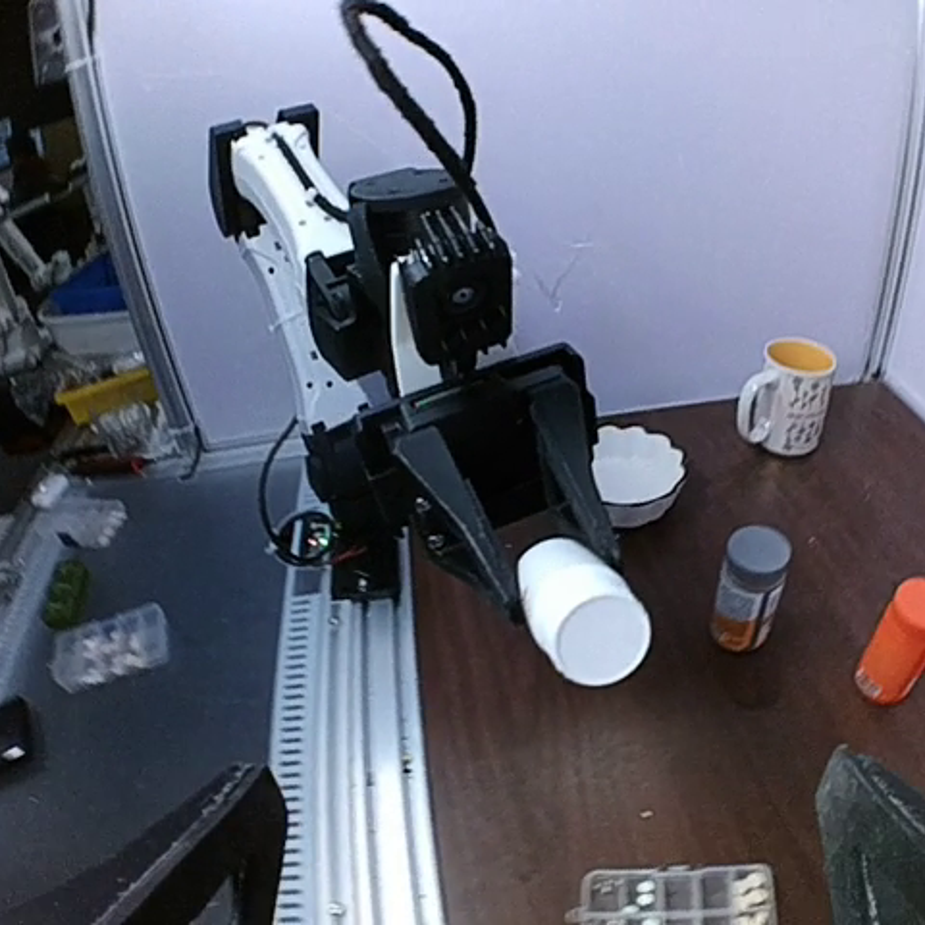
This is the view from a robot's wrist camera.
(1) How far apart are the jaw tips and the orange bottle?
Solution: 17.3 inches
